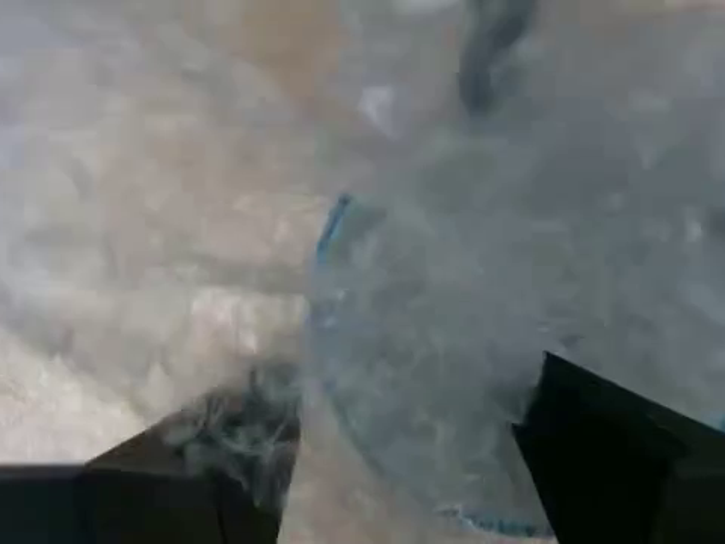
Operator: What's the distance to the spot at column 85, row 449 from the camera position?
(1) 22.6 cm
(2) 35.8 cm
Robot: 1
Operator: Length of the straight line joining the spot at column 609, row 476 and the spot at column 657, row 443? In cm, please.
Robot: 1.1 cm
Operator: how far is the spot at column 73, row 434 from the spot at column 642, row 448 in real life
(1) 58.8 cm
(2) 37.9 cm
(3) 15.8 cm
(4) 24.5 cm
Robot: 4
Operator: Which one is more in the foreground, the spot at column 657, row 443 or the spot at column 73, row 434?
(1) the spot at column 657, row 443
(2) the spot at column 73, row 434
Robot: 1
